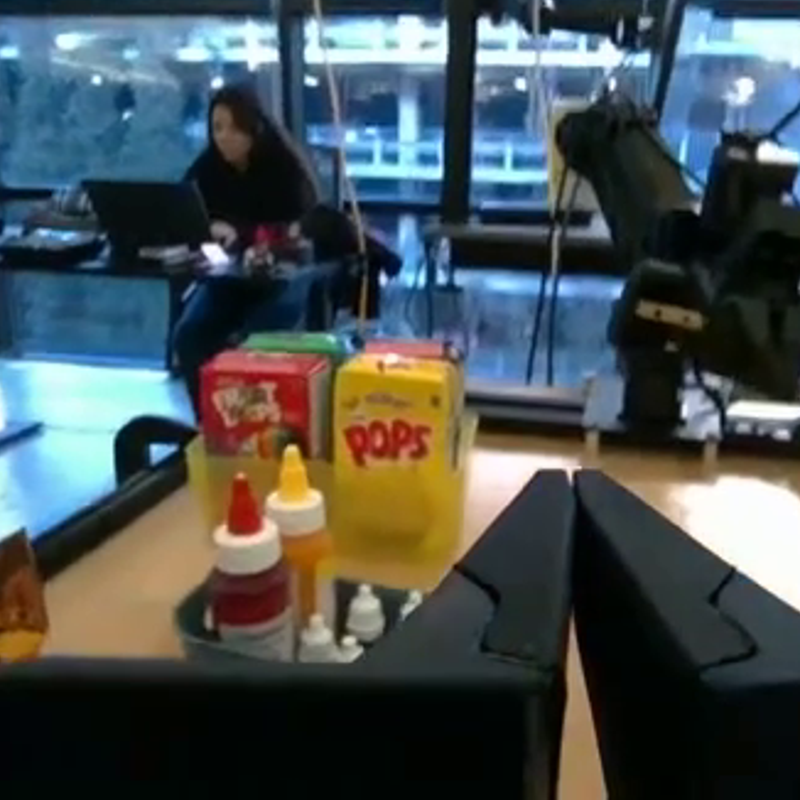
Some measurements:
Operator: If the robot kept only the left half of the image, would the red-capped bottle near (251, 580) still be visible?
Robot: yes
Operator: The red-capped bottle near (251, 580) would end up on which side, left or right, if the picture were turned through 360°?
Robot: left
